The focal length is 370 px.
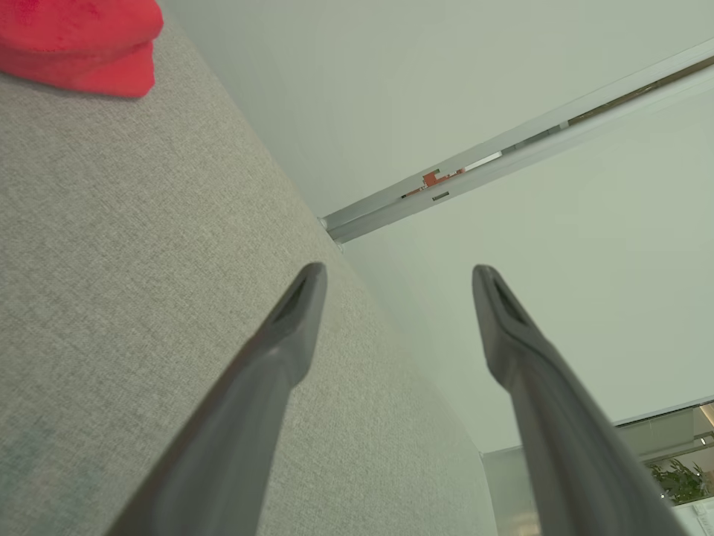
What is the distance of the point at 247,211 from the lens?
31.0cm

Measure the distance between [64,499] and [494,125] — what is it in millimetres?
699

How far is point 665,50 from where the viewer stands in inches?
20.93

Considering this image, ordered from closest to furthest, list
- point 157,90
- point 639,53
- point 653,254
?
point 157,90 < point 639,53 < point 653,254

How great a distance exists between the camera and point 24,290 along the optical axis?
157 mm

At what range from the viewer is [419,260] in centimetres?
81.6

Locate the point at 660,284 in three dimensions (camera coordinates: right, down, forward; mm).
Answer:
(722, 39, 791)

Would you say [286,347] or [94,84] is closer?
[286,347]

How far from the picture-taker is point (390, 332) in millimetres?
530

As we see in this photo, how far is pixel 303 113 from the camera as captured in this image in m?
0.65

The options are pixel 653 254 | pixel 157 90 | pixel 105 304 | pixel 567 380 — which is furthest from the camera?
pixel 653 254

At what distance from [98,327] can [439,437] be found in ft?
1.64

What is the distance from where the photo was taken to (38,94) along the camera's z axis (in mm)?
188

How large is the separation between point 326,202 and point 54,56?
58.4 cm

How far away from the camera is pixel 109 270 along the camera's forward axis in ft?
0.63

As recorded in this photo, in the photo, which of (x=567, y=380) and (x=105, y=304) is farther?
(x=105, y=304)

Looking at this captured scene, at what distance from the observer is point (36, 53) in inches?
6.63

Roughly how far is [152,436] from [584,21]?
29.29 inches

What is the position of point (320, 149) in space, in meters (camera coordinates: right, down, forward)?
(-0.069, -0.226, 0.685)

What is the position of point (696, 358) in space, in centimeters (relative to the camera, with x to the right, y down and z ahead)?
(95.1, 25.7, 91.8)

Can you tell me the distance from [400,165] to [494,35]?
26.5 centimetres

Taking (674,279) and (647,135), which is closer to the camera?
(647,135)

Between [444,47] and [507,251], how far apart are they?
43.7 cm
